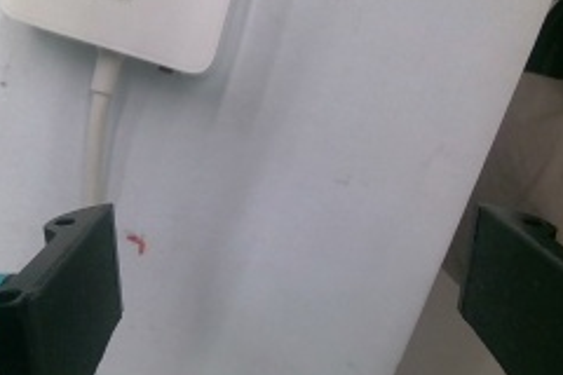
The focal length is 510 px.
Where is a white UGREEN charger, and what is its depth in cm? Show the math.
Pixel: (137, 3)
Edge pixels: (5, 11), (226, 11)
Size in pixels = 226 - 5 = 221 px
Physical size ≈ 8.3 cm
Distance = focal length · physical size / size in pixels = 510 · 8.3 / 221 = 19.2 cm
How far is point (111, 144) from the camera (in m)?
0.233
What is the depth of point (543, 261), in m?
0.087
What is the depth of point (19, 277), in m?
0.081
